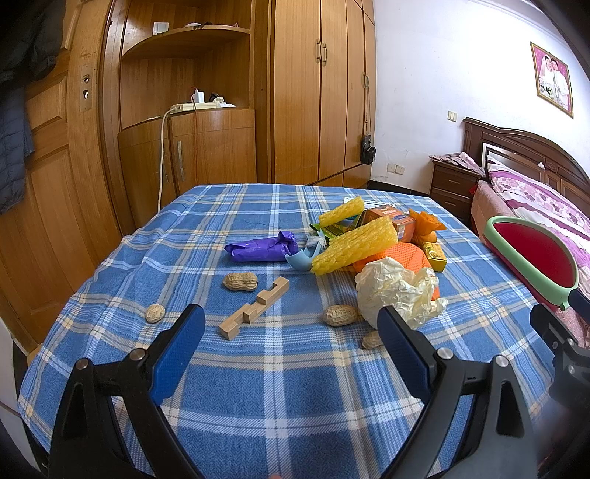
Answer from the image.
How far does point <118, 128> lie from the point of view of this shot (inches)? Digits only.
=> 26.9
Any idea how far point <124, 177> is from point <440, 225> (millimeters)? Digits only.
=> 1137
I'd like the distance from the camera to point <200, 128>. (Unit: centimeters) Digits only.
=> 68.7
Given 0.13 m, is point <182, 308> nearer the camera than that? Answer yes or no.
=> no
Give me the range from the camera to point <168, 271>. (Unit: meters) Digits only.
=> 0.217
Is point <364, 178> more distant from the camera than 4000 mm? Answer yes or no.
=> no
